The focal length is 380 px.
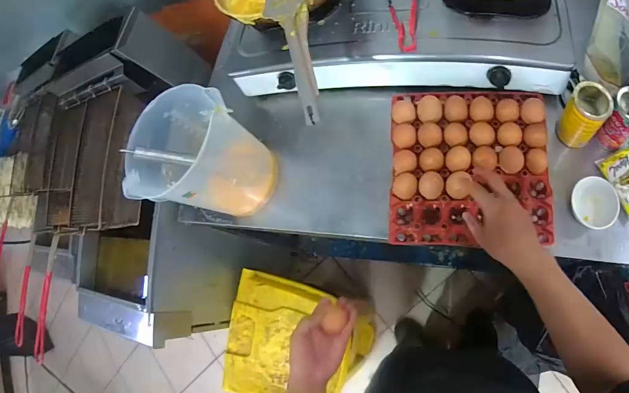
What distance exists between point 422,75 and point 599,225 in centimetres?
42.5

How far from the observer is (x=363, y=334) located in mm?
1421

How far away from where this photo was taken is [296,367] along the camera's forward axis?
1.740 feet

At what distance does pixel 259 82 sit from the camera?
30.71 inches

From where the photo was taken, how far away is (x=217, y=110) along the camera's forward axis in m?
0.588

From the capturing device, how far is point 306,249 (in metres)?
1.595

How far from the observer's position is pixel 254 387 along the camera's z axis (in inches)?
40.38

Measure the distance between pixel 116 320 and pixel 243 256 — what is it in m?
0.458

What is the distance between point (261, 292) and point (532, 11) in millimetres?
999

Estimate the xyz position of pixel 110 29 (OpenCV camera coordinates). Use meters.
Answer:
(-0.485, -0.397, 0.714)

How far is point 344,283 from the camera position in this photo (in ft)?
4.748

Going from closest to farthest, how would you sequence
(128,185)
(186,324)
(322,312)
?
(322,312) → (128,185) → (186,324)

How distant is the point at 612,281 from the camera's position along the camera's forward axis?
686 mm

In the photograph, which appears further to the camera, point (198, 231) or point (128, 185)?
point (198, 231)

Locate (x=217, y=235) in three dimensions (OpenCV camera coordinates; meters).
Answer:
(-0.283, 0.105, 1.066)

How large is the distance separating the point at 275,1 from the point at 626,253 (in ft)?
2.592

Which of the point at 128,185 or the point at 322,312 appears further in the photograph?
the point at 128,185

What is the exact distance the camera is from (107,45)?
0.715 metres

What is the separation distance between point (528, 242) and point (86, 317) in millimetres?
1185

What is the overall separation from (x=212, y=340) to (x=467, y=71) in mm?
1648

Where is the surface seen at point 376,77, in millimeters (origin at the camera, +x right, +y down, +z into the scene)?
(105, -219, 656)

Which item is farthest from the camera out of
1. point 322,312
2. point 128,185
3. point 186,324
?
point 186,324
